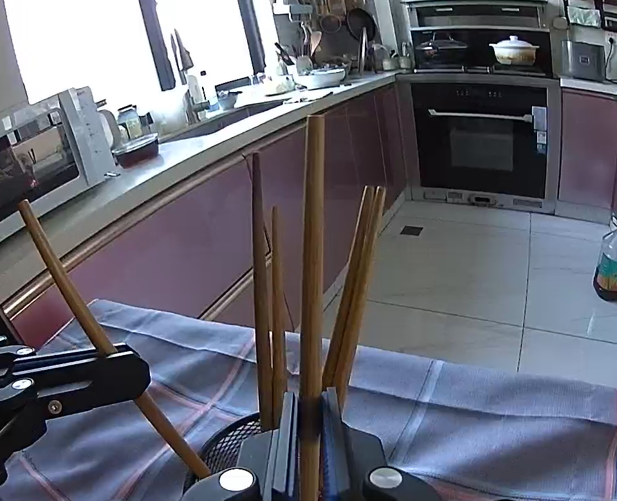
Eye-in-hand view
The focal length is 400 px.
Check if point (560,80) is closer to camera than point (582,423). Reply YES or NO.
NO.
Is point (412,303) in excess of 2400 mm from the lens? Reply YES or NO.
NO.
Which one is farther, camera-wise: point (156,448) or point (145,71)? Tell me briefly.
Point (145,71) is deeper.
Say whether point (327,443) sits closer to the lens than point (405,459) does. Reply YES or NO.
YES.
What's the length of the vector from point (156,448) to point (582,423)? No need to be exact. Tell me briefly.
Approximately 340 mm.
